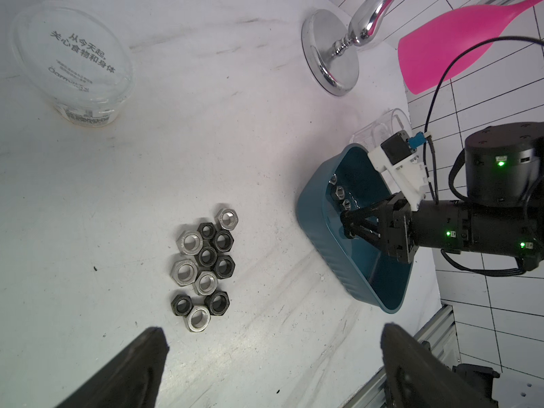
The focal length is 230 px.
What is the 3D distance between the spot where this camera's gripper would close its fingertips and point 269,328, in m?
0.224

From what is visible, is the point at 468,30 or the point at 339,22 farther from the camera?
the point at 339,22

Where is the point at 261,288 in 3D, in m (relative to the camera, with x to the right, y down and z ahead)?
(-0.013, 0.103, 0.297)

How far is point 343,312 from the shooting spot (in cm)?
39.0

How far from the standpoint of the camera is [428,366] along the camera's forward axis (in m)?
0.069

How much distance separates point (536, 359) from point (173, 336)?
0.826 meters

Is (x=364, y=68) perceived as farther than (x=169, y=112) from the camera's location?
Yes

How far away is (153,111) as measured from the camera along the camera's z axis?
0.790 ft

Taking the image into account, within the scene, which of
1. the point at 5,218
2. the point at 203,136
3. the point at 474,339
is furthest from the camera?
the point at 474,339

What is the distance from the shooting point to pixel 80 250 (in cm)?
19.0

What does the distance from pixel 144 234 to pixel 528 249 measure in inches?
13.96

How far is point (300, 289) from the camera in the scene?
337 millimetres

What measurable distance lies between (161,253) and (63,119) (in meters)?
0.139

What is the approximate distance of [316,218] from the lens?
0.302m

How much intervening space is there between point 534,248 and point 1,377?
1.414ft

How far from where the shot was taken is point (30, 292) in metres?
0.169

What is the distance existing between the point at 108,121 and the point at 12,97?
0.064 meters

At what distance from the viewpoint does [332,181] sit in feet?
1.305

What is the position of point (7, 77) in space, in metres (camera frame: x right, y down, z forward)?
(-0.209, -0.094, 0.176)

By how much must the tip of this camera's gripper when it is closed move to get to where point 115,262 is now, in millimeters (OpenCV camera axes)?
(-140, -1, 109)

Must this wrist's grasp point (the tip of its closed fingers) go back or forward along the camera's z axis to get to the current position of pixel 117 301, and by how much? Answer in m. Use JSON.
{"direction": "forward", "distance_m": 0.106}

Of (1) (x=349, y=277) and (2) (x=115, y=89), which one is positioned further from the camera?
(1) (x=349, y=277)

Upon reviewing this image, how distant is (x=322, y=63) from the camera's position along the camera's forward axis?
412 mm

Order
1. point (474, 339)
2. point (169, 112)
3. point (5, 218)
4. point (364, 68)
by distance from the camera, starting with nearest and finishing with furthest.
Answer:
1. point (5, 218)
2. point (169, 112)
3. point (364, 68)
4. point (474, 339)

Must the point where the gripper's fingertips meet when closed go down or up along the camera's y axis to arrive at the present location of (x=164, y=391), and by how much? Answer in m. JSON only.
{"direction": "down", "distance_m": 0.117}

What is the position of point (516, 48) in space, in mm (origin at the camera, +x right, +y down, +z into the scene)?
(576, -345, 556)

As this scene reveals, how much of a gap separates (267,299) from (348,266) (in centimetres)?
12.0
